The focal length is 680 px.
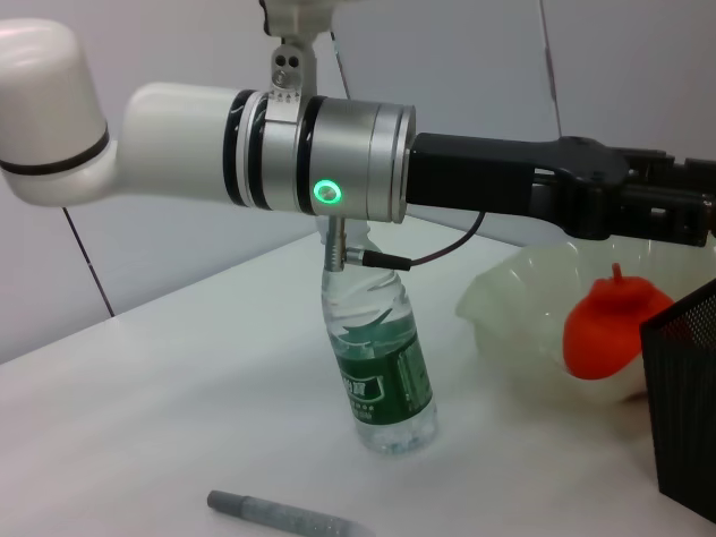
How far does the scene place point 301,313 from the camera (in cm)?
74.2

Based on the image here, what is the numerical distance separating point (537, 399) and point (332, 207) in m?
0.236

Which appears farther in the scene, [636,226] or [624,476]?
[624,476]

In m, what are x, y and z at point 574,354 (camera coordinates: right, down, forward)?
(0.153, 0.060, 0.485)

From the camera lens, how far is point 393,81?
0.837 m

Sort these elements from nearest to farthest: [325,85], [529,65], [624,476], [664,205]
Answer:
[664,205]
[624,476]
[529,65]
[325,85]

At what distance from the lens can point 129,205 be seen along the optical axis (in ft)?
2.853

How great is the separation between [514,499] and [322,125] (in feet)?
0.819

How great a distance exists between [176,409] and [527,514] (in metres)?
0.340

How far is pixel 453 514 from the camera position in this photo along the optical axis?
0.416 meters

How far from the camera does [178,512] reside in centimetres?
48.6

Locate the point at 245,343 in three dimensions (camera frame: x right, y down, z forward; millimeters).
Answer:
(-116, 78, 708)

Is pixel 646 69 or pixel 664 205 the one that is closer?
pixel 664 205

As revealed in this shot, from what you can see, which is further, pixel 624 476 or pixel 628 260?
pixel 628 260

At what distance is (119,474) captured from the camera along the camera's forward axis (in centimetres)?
54.8

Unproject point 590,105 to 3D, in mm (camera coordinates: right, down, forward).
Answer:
(199, -139, 589)

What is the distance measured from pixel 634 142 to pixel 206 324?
1.584ft

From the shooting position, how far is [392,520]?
1.394 ft

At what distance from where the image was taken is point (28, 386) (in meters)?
0.745

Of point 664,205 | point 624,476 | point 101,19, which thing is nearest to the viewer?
point 664,205

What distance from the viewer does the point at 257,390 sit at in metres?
0.615

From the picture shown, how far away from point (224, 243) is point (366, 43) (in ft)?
1.054
